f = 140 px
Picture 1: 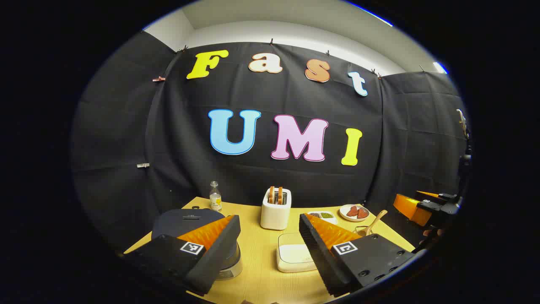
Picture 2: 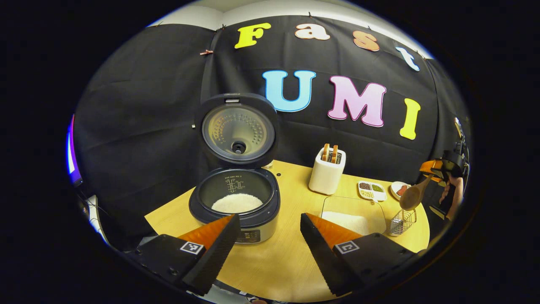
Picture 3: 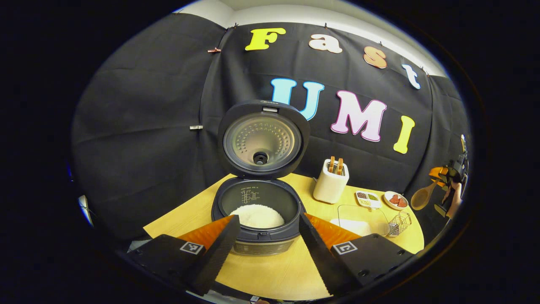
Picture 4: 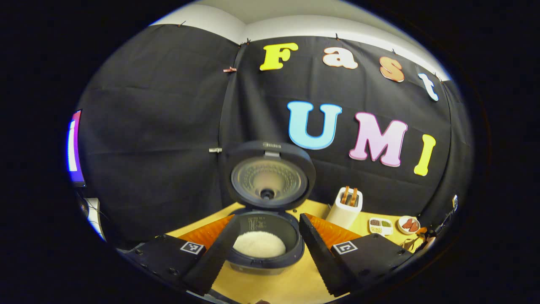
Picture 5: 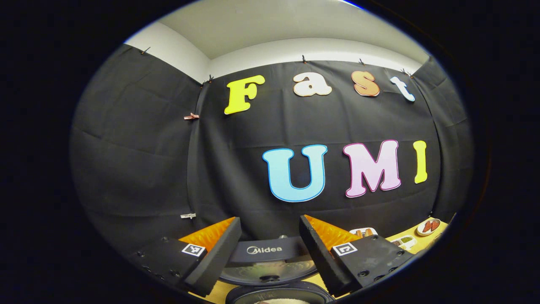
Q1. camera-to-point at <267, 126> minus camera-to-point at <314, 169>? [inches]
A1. Subtracting the depth of the point at <314, 169> from that of the point at <267, 126> gives 5.2 in.

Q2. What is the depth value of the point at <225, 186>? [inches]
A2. In this image, the depth of the point at <225, 186> is roughly 28.0 in.

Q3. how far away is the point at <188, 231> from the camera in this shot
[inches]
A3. From the viewpoint of this photo, the point at <188, 231> is 23.2 in away.

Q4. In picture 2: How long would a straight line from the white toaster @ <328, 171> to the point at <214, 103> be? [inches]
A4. distance from the white toaster @ <328, 171> to the point at <214, 103> is roughly 18.3 in

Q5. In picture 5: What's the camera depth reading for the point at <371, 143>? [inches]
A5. From the lens, the point at <371, 143> is about 21.9 in away.

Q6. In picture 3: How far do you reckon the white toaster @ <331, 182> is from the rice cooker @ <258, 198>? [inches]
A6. The vector from the white toaster @ <331, 182> to the rice cooker @ <258, 198> has a length of 12.3 in.

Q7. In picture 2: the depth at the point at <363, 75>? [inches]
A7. The point at <363, 75> appears at a camera distance of 19.9 in.

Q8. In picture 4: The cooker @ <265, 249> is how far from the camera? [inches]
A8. The camera is separated from the cooker @ <265, 249> by 12.9 in.

